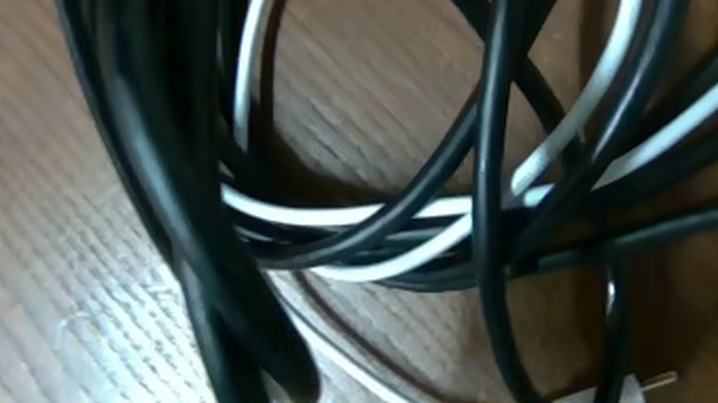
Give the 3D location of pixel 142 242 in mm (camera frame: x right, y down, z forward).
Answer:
(-49, 10, 160)

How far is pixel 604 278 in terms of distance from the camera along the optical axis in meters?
0.129

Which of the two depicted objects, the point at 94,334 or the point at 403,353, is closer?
the point at 403,353

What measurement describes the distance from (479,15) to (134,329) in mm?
103

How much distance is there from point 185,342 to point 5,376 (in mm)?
51

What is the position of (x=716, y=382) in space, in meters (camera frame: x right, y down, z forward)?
(0.069, 0.035, 0.125)

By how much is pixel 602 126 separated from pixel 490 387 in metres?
0.057

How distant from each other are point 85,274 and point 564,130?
113 millimetres

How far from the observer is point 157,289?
0.520ft

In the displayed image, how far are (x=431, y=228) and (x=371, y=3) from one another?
48 millimetres

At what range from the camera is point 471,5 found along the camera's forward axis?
0.449 ft

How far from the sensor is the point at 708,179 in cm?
12.6

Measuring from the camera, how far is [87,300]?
0.164 metres

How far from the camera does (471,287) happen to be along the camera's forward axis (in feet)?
0.447

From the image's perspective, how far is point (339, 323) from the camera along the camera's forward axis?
147mm

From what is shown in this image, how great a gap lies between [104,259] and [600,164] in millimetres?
112

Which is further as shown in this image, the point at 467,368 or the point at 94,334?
the point at 94,334

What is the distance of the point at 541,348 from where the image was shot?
0.134m

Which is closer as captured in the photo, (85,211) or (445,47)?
(445,47)

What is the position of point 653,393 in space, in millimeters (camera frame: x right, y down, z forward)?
(58, 38, 129)

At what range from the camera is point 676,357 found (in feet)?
0.419
